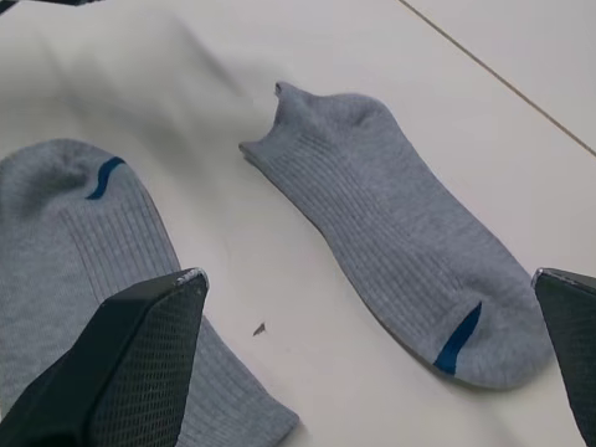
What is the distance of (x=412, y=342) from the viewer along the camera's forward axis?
200 mm

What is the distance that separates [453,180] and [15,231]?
219 mm

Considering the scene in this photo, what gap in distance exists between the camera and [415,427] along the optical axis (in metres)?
0.183

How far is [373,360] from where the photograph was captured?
0.199m

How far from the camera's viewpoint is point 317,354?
201 millimetres

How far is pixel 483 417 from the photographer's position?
0.185m

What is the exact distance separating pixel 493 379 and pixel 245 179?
154 mm

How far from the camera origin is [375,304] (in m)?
0.212

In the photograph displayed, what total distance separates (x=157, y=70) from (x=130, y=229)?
0.127 m

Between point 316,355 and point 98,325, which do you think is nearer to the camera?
point 98,325

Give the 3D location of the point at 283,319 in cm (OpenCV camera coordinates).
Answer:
(-0.6, 4.2, 21.1)

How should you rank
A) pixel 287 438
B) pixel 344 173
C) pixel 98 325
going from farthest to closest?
pixel 344 173, pixel 287 438, pixel 98 325

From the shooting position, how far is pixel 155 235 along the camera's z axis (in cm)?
23.1

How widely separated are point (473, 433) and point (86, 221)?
0.193m

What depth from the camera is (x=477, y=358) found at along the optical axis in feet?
0.639

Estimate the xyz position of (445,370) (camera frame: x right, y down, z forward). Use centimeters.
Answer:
(5.9, 5.9, 19.0)

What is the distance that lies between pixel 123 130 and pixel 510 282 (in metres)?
0.218

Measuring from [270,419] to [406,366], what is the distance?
0.060 metres

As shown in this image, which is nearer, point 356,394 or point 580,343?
point 580,343

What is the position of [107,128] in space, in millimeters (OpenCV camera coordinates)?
(-106, -53, 278)

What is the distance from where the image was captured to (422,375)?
19.6cm

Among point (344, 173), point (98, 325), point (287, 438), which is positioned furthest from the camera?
point (344, 173)

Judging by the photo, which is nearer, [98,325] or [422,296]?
[98,325]
